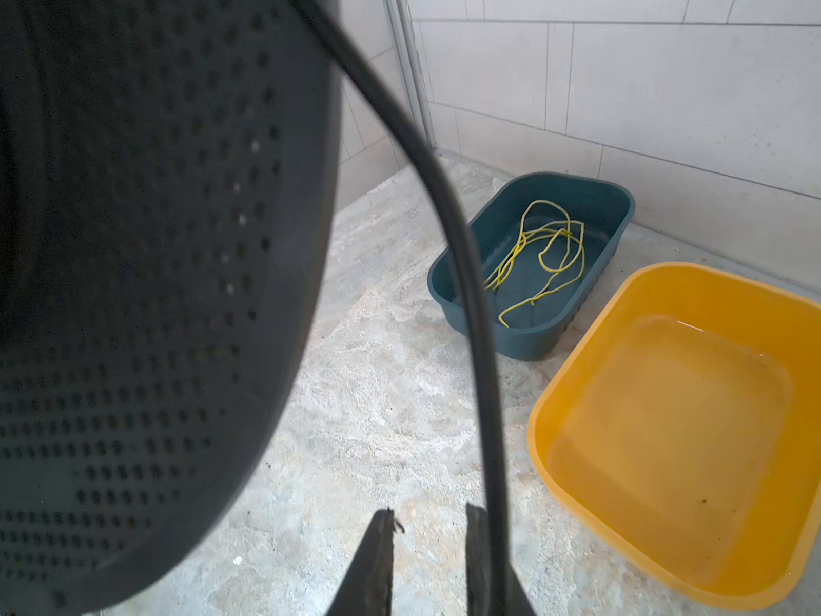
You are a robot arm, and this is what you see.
- the teal tub near (594, 184) separation from fingertips: 44.9 cm
- the yellow tub near (690, 426) separation from fingertips: 30.9 cm
